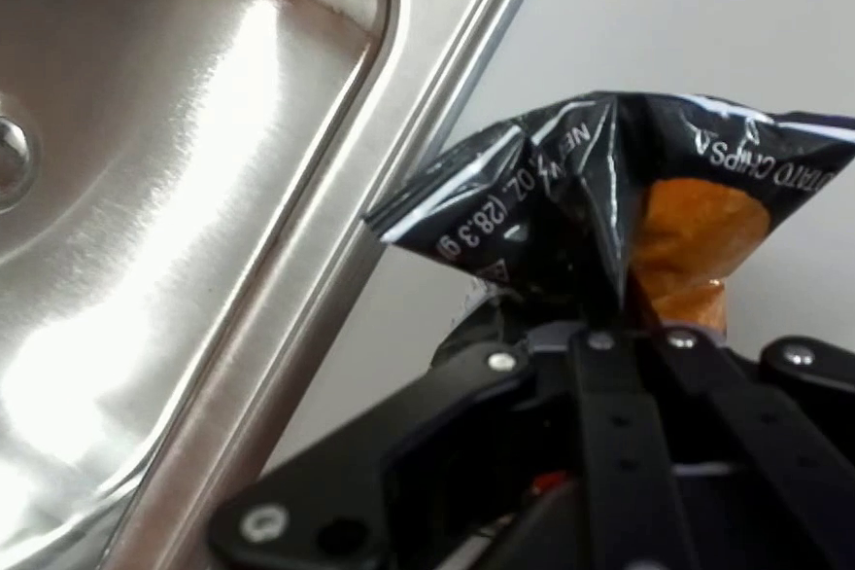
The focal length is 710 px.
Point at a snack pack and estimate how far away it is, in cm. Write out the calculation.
Pixel: (618, 183)
Edges: (606, 292), (635, 93)
Apparent size = sqrt((635 - 606)^2 + (292 - 93)^2) = 201 px
Real size ≈ 4.1 cm
Distance = focal length * real size / apparent size = 710 * 4.1 / 201 = 14.5 cm
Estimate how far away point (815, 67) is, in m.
0.230
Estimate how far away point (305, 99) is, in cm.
34.2
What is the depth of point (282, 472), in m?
0.096
